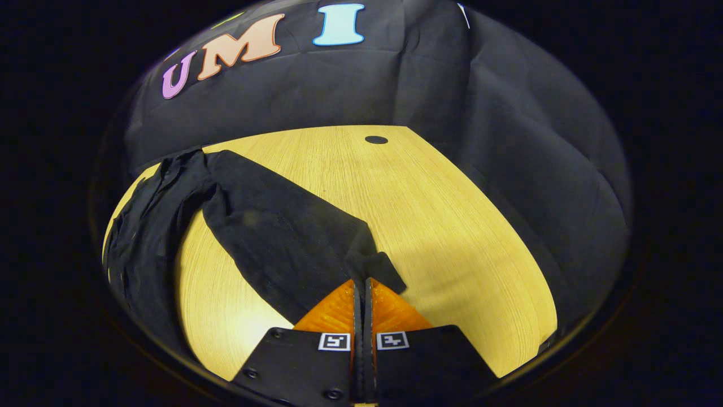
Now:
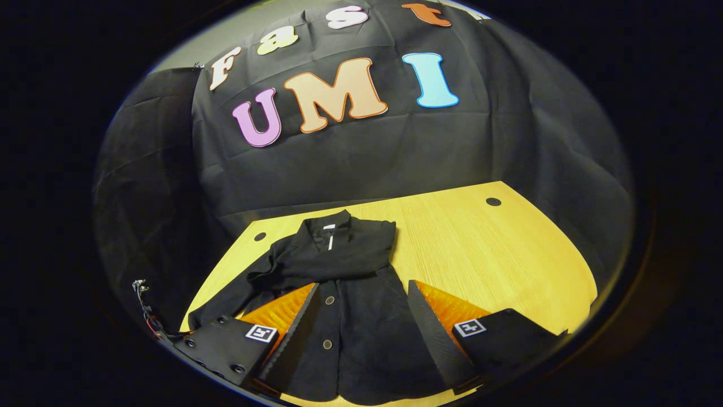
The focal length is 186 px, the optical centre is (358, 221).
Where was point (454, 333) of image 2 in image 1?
on the gripper
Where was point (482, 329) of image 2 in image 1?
on the gripper
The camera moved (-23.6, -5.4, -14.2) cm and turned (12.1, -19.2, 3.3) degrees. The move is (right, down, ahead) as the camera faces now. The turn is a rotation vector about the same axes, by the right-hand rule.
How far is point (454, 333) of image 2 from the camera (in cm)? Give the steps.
Match in image 1: it moves with the camera, so can't triangulate
Estimated depth ≈ 6.8 cm
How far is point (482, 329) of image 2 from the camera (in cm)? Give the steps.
Match in image 1: it moves with the camera, so can't triangulate
Estimated depth ≈ 6.0 cm
